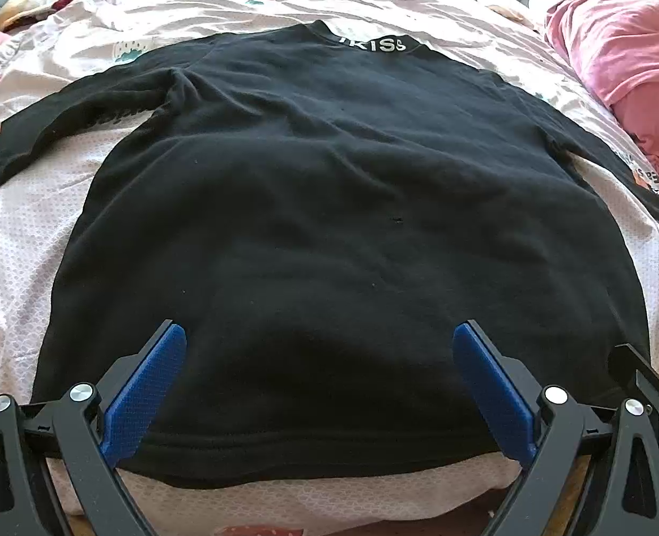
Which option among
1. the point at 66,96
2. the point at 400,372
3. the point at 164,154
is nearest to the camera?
the point at 400,372

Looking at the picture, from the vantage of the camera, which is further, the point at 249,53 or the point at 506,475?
the point at 249,53

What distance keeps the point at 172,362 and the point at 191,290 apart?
0.049m

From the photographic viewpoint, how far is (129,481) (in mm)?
112

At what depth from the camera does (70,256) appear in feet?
0.430

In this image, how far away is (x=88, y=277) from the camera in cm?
13.1

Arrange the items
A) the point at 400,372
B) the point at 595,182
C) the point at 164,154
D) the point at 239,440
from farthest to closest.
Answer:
the point at 595,182
the point at 164,154
the point at 400,372
the point at 239,440

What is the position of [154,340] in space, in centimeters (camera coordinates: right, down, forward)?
(-5.6, 2.5, 9.4)

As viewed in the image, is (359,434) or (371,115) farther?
(371,115)

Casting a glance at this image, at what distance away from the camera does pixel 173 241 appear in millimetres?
153

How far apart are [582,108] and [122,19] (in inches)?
32.12

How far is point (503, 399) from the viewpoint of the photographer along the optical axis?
0.255 feet

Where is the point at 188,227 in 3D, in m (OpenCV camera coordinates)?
(-0.073, -0.020, 0.158)

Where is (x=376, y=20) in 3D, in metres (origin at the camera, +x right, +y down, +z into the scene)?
(0.081, -0.393, 0.417)

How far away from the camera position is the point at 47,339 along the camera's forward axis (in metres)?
0.111

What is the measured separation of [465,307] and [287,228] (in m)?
0.105

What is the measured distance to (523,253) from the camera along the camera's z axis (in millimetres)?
192

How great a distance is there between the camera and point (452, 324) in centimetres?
16.2

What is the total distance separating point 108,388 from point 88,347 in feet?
0.237

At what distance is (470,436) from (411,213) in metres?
0.132

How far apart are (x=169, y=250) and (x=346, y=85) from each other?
0.241m

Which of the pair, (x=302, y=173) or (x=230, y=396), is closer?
(x=230, y=396)

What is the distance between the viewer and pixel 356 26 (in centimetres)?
39.8
